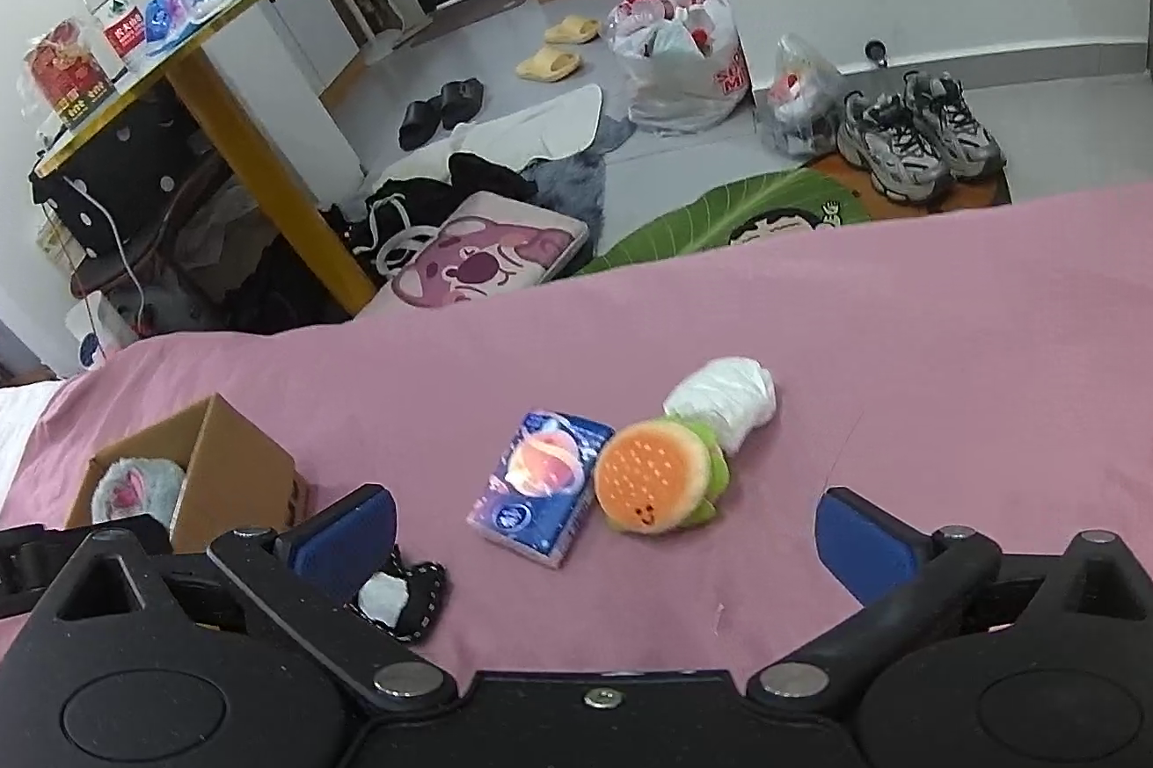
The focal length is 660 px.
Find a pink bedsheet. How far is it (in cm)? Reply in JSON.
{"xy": [1035, 373], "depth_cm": 25.2}
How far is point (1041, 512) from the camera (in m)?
0.213
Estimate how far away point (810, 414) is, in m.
0.293
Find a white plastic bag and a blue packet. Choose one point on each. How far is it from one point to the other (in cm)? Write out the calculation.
White plastic bag: at (674, 40), depth ≈ 114.1 cm
Blue packet: at (537, 496), depth ≈ 30.0 cm
Gap in the image plane ≈ 64.8 cm
Depth gap = 114.1 - 30.0 = 84.1 cm
Straight-line distance = √(gap in the image plane² + depth gap²) = √(64.8² + 84.1²) = 106.2 cm
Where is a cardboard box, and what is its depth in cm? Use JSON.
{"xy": [244, 481], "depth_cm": 32.8}
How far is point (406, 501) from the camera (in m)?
0.351
